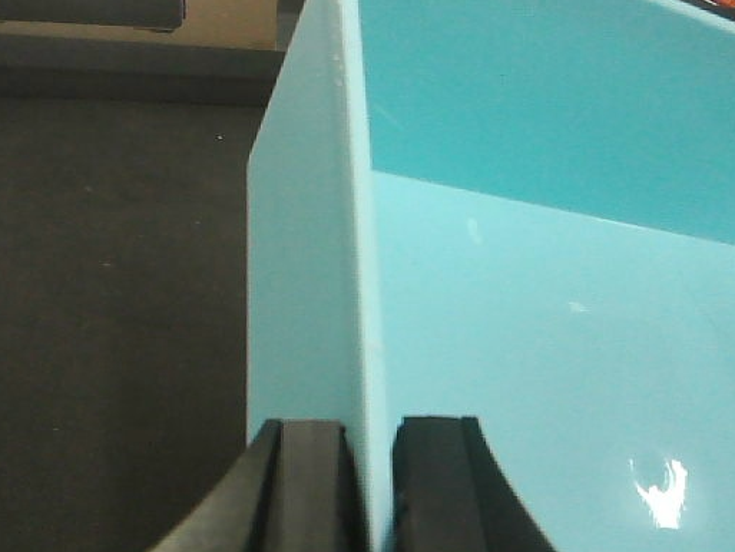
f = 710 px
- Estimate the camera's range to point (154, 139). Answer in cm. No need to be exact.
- 83 centimetres
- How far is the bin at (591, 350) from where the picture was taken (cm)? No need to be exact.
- 26 centimetres
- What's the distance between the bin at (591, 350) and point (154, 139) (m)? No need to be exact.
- 0.69 metres
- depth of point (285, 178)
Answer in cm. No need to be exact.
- 19 centimetres
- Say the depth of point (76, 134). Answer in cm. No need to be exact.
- 80 centimetres
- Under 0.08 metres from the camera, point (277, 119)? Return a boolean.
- false
